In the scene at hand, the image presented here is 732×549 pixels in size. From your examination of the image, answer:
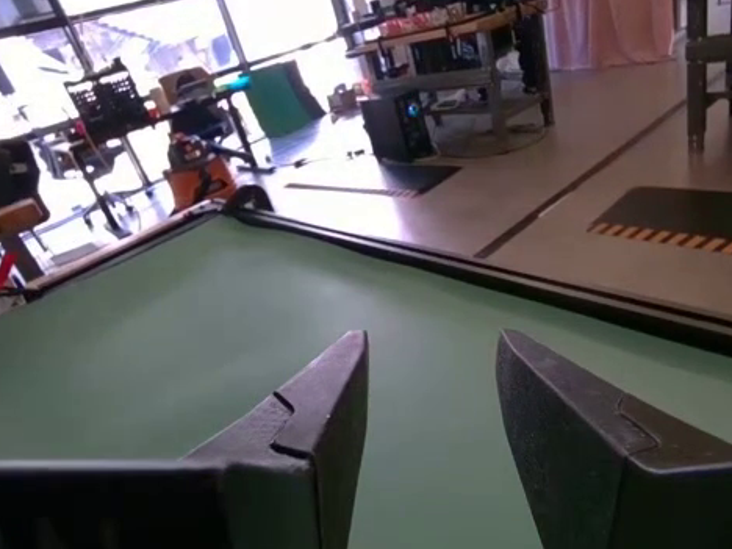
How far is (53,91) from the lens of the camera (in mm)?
3642

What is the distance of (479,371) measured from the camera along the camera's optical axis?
329 millimetres

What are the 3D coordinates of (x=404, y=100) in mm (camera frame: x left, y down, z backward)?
(-281, -1252, -3645)

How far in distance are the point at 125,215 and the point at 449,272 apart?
3666 millimetres

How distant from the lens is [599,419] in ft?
0.213

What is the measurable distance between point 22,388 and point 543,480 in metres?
0.588

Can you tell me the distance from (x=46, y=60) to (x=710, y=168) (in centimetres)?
415.7

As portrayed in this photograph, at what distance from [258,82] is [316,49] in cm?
58.5

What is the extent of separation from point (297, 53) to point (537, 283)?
427.2 cm

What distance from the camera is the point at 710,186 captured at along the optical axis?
2.163m

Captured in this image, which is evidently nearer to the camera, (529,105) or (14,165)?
(14,165)

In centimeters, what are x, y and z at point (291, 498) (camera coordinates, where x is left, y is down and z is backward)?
(0.8, 2.3, -5.3)

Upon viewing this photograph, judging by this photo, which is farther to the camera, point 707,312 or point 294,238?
point 294,238

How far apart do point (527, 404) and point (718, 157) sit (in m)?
2.951

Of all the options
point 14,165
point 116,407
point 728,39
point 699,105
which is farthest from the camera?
point 699,105

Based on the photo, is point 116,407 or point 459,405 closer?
point 459,405

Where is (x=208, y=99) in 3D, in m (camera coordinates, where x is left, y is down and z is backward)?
(1.149, -1.288, -3.799)

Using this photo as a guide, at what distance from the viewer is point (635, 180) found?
2.408m

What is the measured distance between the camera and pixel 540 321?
0.369m

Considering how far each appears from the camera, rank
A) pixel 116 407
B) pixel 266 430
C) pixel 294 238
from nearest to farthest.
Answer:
pixel 266 430 → pixel 116 407 → pixel 294 238

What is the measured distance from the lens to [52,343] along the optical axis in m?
0.607

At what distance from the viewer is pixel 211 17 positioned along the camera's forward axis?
3933mm

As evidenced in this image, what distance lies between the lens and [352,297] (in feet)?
1.591
